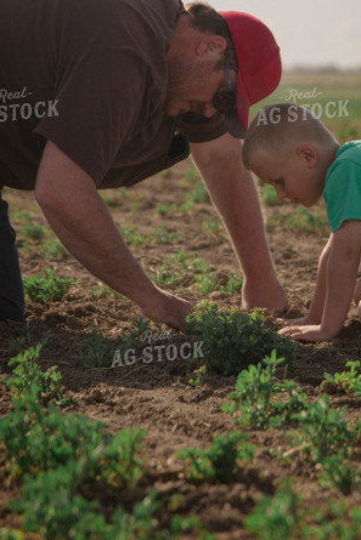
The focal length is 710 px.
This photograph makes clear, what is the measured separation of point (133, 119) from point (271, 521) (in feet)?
7.37

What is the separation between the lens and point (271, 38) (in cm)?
422

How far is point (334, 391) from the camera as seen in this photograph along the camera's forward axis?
3650 mm

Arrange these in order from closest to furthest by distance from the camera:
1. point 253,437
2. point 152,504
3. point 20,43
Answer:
point 152,504 < point 253,437 < point 20,43

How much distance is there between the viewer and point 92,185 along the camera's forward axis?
362 cm

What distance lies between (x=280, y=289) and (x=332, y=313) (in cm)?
85

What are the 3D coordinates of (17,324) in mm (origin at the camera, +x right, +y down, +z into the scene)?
(-1085, 358, 4805)

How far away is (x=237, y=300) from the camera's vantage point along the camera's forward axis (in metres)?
5.22

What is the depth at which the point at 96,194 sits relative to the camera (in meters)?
3.64

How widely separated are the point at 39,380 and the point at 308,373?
1.41 meters

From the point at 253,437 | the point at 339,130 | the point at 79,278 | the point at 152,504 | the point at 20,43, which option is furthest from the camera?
the point at 339,130

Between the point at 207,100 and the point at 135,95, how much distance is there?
0.62 metres

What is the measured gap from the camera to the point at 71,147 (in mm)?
3519

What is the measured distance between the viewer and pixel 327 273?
4169 millimetres

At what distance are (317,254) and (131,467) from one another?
14.0 ft

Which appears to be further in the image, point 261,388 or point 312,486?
point 261,388

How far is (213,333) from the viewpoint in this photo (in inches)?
152

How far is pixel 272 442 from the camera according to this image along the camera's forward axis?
3.09 m

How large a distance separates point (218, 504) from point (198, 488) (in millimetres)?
118

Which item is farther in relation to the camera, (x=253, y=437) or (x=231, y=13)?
(x=231, y=13)

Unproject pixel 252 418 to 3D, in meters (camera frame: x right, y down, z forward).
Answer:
(0.32, 0.66, 3.23)

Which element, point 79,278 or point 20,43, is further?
point 79,278

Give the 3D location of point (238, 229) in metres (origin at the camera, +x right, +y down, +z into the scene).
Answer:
(0.42, -0.29, 5.11)
